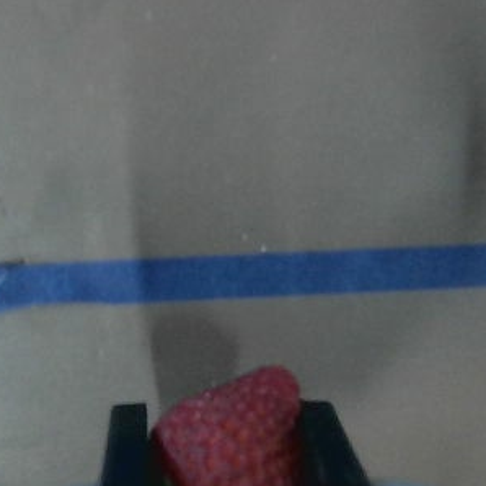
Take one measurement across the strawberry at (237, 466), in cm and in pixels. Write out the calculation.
True span ~ 2.6 cm
Edge pixels: (161, 469), (299, 465)
Span in pixels = sqrt((299 - 161)**2 + (469 - 465)**2) = 138 px
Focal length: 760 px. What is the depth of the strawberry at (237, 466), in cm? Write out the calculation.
Distance = focal length * true span / span in pixels = 760 * 2.6 / 138 = 14.3 cm
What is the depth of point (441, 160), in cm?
15.5
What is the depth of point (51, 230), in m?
0.155
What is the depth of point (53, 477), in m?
0.171
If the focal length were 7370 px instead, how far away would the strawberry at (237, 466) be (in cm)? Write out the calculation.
Distance = focal length * true span / span in pixels = 7370 * 2.6 / 138 = 138.9 cm
